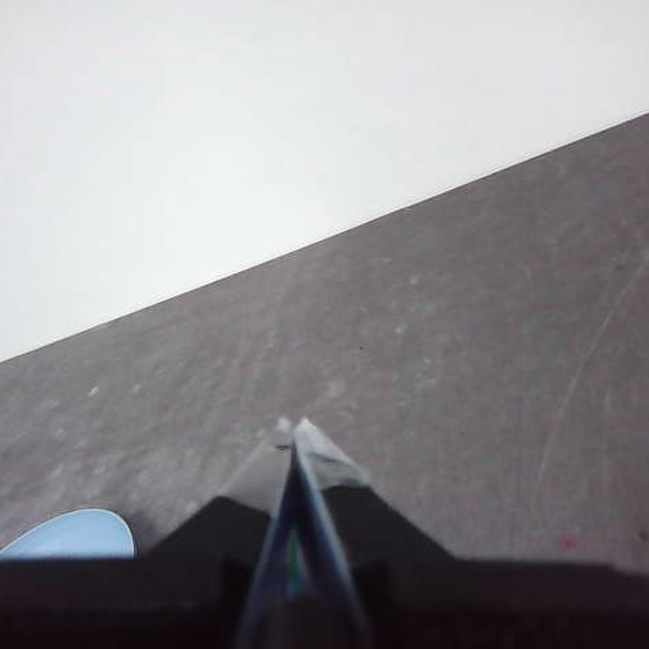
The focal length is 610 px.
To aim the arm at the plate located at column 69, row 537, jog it 18.5 cm to the left and 27.7 cm down.
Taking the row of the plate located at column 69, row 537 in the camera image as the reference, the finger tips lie above it.
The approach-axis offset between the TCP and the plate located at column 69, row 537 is 29.3 cm.
